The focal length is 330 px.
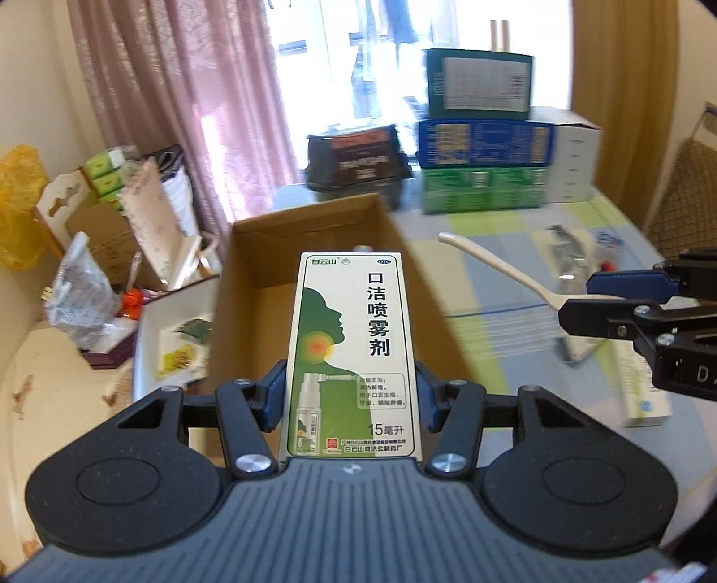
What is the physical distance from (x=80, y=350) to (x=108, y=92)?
1.339 meters

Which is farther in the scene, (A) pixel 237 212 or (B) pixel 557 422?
(A) pixel 237 212

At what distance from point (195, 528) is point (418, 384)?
3.88 inches

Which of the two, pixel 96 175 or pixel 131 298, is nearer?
pixel 131 298

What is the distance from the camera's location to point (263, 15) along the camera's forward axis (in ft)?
3.358

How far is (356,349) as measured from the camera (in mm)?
136

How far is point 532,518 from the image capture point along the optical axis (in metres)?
0.040

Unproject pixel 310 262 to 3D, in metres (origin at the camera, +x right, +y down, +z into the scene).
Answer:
(-0.021, -0.012, 0.166)

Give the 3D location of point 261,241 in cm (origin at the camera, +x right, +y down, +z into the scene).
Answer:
(-12.8, -6.2, 45.6)

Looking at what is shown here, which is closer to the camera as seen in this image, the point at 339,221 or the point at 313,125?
the point at 339,221

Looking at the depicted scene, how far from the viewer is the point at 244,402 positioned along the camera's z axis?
8.8cm

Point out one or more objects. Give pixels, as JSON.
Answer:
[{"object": "spoon", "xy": [497, 265]}, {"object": "open cardboard box", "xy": [250, 287]}]

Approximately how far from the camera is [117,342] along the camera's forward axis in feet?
2.484

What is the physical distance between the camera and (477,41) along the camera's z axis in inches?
38.53

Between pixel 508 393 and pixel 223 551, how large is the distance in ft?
1.235

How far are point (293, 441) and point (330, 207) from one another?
0.368 metres

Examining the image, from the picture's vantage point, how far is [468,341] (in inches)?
16.04

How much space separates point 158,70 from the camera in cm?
110.0
